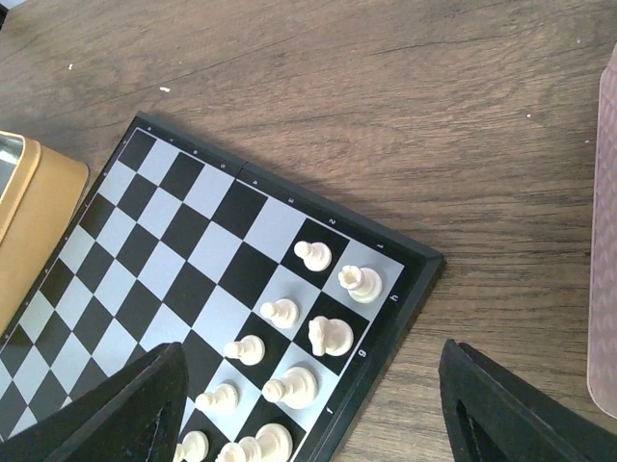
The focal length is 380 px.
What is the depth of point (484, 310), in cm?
18.2
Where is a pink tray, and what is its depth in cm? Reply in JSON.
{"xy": [603, 293], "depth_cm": 15.1}
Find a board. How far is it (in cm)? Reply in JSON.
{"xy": [174, 250], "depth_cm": 25.7}
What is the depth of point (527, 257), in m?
0.180
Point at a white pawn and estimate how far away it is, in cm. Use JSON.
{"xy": [294, 389], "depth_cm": 18.3}
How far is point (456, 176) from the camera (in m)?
0.206
